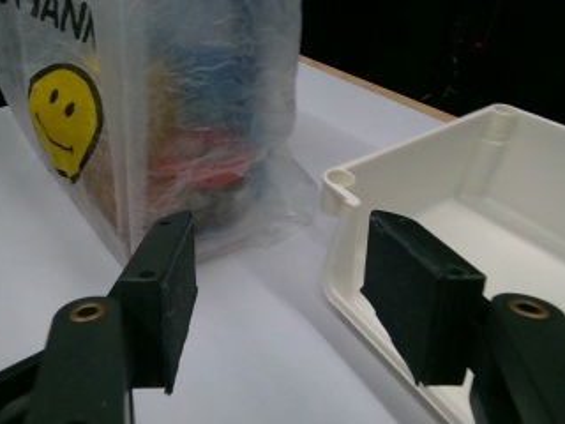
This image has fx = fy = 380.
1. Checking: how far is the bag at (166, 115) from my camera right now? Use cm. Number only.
20.2
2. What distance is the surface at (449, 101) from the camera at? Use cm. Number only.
191.1
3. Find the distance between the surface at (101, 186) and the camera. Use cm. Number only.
24.2
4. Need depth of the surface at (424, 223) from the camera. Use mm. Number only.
331
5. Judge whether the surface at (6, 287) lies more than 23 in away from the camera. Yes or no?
no
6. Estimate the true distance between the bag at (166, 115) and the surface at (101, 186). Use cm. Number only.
7.7
